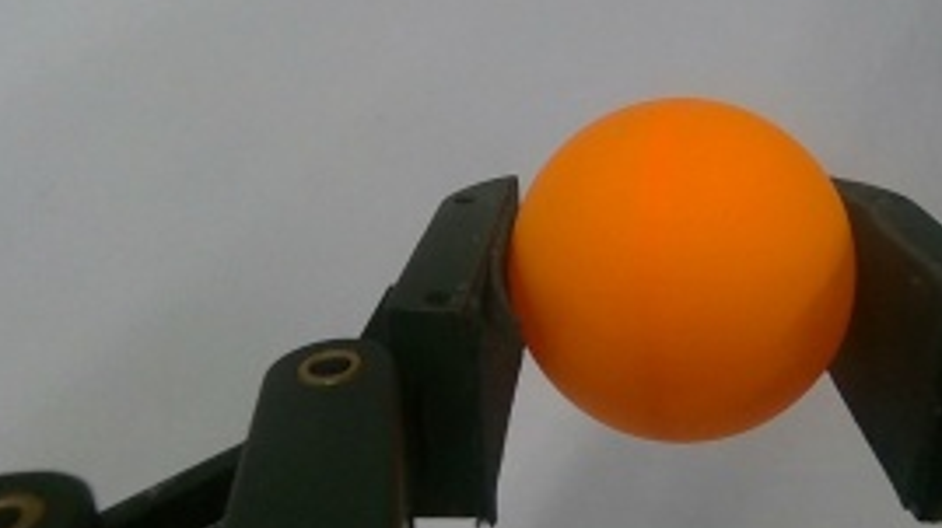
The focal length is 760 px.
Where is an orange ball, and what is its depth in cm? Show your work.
Location: (681, 246)
Edge pixels: (509, 269), (852, 269)
Apparent size = 852 − 509 = 343 px
Physical size ≈ 4.1 cm
Distance from the camera = focal length × physical size ÷ apparent size = 760 × 4.1 ÷ 343 = 9.1 cm
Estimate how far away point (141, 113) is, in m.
0.201
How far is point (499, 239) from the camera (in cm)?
9.4
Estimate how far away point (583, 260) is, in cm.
8.6
